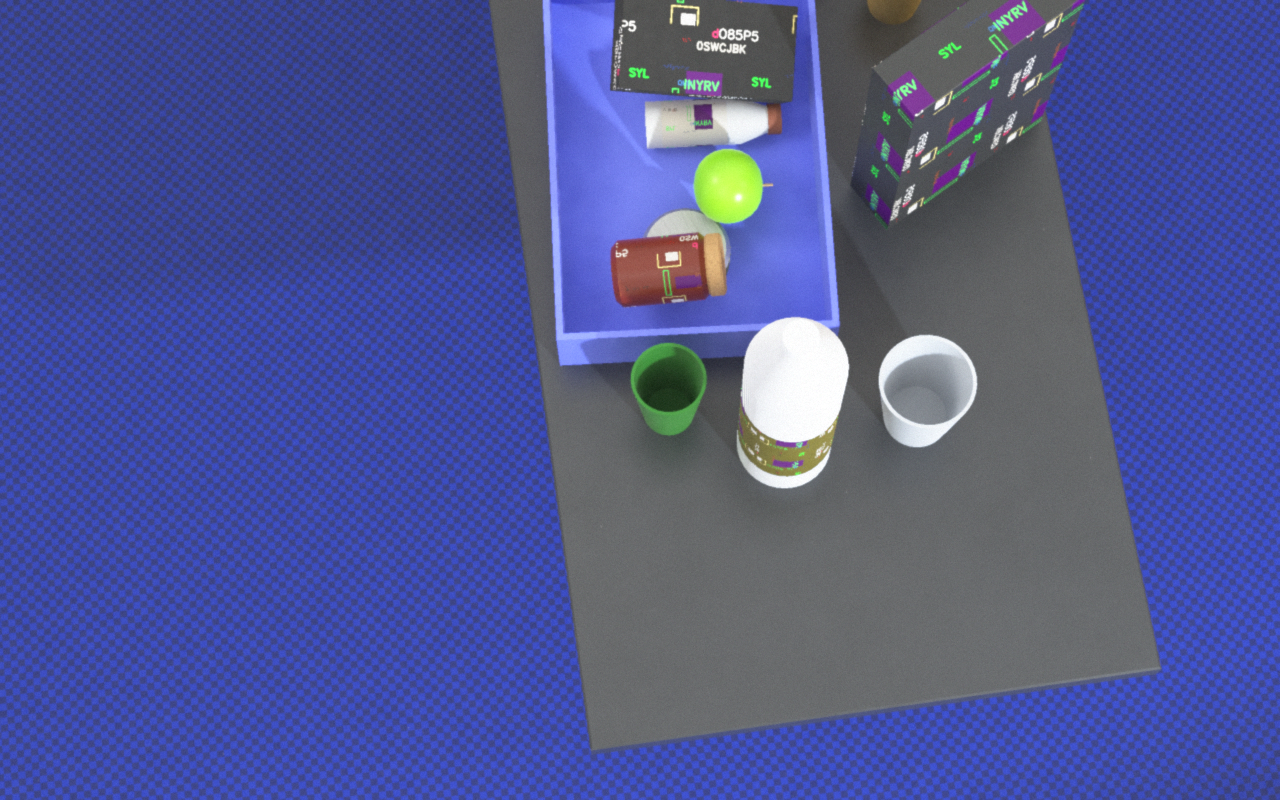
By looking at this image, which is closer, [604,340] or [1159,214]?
[604,340]

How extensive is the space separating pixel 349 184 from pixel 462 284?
0.639 feet

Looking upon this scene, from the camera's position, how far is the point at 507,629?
9.254ft

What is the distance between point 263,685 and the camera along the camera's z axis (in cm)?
280.4

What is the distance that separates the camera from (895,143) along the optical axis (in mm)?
2144

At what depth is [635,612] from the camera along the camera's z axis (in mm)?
2212

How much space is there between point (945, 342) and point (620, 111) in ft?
1.364

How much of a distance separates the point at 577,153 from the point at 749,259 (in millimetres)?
199

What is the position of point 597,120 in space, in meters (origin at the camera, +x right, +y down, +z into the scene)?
(-0.041, -0.273, 2.352)

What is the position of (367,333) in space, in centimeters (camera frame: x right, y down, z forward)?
(-33.1, -8.1, 293.0)

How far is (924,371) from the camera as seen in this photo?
223.7 cm

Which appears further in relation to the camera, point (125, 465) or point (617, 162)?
point (125, 465)

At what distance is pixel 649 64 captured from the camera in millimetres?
2251

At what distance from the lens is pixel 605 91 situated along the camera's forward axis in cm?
236.1

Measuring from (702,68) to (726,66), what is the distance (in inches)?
0.93

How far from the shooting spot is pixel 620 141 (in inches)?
92.35

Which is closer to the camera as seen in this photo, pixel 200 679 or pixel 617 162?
pixel 617 162
